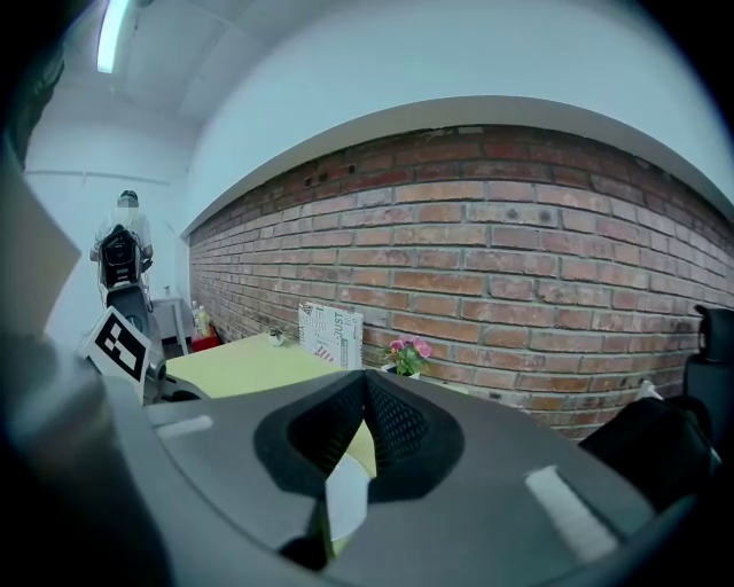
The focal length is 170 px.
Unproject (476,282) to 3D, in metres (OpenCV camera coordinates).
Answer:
(0.258, -0.017, 0.376)

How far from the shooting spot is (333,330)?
51.0cm

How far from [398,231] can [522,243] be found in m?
0.311

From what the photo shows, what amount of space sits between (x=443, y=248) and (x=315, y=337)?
0.471 m

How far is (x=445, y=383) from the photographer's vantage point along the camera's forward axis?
0.423 metres

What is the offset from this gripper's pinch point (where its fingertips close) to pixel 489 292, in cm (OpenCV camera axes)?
(29.3, -4.5, 25.8)

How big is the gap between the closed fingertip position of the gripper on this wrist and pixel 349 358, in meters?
0.410

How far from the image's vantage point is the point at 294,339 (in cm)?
67.2

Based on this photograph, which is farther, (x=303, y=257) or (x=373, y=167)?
(x=303, y=257)

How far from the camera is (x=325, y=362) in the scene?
1.712 feet

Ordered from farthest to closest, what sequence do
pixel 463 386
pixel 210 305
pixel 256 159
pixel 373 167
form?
pixel 210 305
pixel 256 159
pixel 373 167
pixel 463 386

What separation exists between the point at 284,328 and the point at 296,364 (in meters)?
0.250

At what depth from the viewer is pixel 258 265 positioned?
0.756m

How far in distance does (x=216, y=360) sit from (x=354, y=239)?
23.74 inches

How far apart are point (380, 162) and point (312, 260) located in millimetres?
391

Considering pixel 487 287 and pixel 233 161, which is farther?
pixel 233 161

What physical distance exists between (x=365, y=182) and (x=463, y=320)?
1.570 feet

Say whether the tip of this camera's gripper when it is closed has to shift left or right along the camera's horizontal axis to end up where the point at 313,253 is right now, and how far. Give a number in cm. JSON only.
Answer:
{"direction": "left", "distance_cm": 18.7}

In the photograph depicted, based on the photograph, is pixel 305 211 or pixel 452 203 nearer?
pixel 452 203

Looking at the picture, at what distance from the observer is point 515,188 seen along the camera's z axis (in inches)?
12.13

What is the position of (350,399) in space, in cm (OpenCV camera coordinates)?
(-1.0, 6.0, 8.5)

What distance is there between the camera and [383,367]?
0.394 m

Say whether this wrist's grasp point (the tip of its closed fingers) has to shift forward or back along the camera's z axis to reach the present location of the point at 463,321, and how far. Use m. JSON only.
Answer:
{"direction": "forward", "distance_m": 0.289}

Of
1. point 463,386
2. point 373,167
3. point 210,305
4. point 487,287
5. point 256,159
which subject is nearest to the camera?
point 487,287

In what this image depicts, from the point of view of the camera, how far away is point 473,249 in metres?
0.374

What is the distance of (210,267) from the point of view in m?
1.129

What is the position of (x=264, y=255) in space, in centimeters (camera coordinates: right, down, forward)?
(-48.5, -16.1, 72.9)
